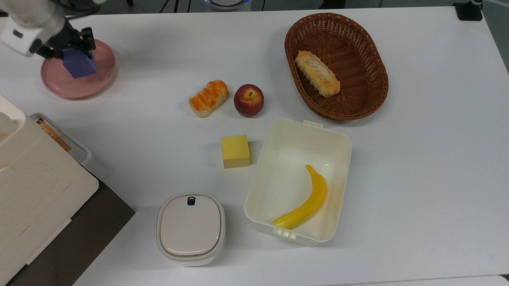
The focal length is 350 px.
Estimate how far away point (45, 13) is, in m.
0.67
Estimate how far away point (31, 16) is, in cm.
66.0
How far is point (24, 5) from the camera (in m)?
0.62
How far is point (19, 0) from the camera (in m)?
0.61
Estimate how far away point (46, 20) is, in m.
0.69
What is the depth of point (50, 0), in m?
0.68
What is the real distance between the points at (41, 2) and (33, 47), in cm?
9.8
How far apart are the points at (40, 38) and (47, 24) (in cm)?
3.5
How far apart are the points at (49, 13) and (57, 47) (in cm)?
10.9
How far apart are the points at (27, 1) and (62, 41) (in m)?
0.15
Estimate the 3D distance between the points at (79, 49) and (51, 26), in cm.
14.4
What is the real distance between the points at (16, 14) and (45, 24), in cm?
5.5
